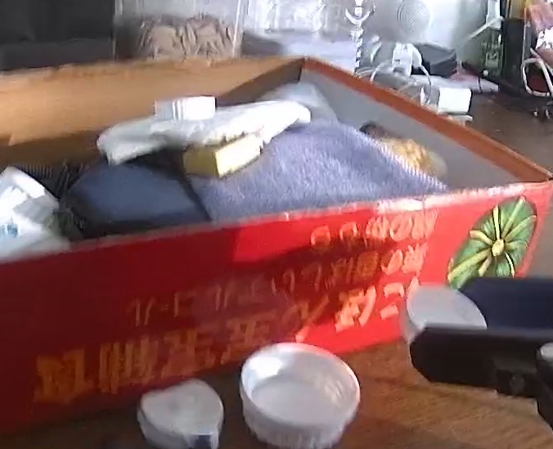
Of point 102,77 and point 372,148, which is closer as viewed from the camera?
point 372,148

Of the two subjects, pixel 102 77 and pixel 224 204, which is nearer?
pixel 224 204

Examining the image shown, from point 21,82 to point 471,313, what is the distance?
28.3 centimetres

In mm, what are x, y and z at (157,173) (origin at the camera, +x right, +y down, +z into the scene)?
(-53, -23, 273)

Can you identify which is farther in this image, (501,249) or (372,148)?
(372,148)

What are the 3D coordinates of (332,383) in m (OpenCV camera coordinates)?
(0.021, 0.055, 0.209)

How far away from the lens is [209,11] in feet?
1.704

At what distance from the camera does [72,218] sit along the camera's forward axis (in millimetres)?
225

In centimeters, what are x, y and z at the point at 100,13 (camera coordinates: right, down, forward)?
(-14.0, -18.1, 47.8)

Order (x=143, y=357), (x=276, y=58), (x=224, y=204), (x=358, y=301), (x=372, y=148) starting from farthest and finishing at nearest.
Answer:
(x=276, y=58)
(x=372, y=148)
(x=224, y=204)
(x=358, y=301)
(x=143, y=357)

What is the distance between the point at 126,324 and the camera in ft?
0.587

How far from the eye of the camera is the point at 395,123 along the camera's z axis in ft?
1.192

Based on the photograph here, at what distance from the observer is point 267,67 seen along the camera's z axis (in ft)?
1.391

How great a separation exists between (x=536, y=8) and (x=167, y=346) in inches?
33.11

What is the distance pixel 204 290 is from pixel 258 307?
0.95 inches

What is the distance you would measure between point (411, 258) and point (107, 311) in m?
0.119

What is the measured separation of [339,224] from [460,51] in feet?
2.330

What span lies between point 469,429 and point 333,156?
135mm

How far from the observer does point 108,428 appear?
191 mm

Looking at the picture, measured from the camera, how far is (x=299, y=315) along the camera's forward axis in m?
0.217

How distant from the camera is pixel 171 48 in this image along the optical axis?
0.517 metres

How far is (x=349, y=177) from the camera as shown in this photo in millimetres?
266

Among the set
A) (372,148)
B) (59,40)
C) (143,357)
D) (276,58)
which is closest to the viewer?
(143,357)
